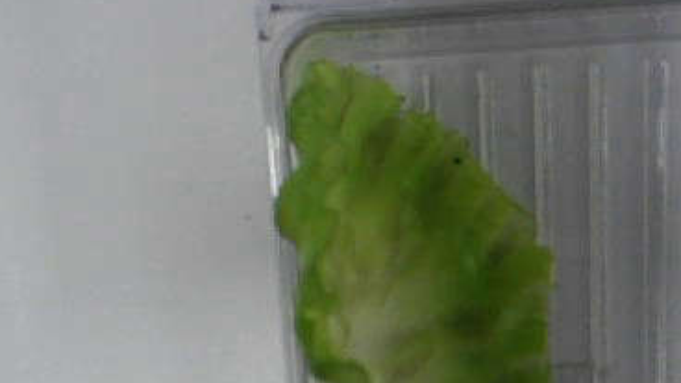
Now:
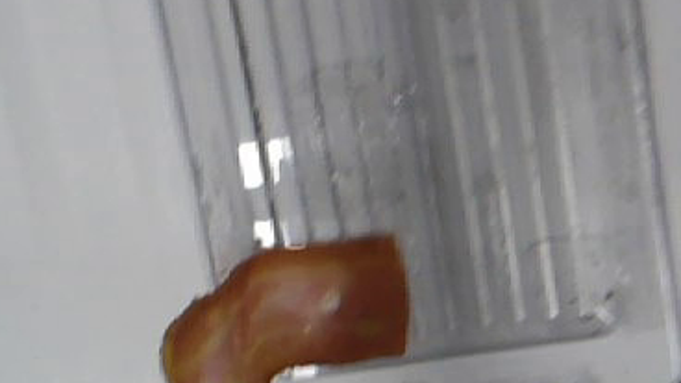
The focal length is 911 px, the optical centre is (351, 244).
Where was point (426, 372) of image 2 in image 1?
out of view
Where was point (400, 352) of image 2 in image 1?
out of view
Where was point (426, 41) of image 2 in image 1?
out of view
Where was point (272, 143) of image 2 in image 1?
out of view
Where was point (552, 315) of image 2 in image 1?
out of view
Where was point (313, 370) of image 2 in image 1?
out of view
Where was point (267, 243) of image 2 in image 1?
out of view
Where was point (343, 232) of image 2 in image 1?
out of view
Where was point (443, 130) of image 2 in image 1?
out of view
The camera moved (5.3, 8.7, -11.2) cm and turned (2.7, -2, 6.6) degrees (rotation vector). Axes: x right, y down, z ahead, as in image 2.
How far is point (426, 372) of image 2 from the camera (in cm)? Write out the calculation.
Match in image 1: out of view, so can't triangulate
Depth ≈ 31.3 cm
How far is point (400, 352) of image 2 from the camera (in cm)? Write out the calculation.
Match in image 1: out of view, so can't triangulate
Depth ≈ 30.4 cm
